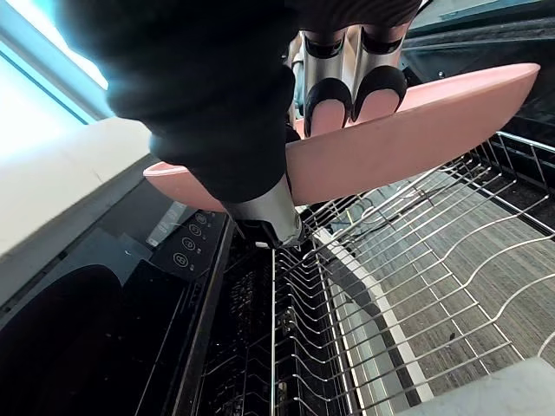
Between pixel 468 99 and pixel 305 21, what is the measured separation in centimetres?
5.0

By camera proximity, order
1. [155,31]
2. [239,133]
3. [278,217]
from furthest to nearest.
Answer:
[278,217], [239,133], [155,31]

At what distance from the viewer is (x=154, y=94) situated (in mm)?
51

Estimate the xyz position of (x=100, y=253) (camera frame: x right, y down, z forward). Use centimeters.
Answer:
(-9.6, 2.0, 14.8)

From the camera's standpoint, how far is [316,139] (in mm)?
89

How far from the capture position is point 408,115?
77 millimetres

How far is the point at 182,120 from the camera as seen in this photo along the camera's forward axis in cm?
5.7

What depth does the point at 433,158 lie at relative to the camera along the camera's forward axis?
9.0 centimetres

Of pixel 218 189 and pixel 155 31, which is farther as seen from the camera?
pixel 218 189

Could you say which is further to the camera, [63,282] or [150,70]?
[63,282]

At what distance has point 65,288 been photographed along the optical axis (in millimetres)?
121

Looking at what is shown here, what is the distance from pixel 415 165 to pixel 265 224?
57 millimetres

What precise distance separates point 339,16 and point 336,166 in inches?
1.66

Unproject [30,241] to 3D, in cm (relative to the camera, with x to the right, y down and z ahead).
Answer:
(-10.8, 1.0, 11.7)

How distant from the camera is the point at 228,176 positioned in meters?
0.075

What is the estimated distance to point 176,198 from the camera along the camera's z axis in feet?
0.390

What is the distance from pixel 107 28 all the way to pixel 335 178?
0.243 feet

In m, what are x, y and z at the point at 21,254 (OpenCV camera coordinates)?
(-0.106, 0.015, 0.110)

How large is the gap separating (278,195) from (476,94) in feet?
0.205

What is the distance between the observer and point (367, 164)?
0.089 metres

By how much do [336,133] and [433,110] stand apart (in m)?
0.027

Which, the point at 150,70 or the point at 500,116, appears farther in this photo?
the point at 500,116

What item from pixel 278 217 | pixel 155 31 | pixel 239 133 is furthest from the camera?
pixel 278 217
